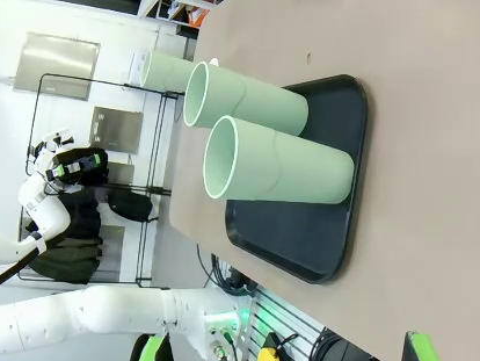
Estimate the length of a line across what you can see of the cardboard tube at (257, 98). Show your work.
True size ≈ 16.9 cm
Edges: (186, 93), (306, 103)
Apparent size = √((306 - 186)² + (103 - 93)²) = 120 px
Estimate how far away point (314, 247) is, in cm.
53.9
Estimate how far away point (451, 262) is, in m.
0.360
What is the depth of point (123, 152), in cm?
403.9
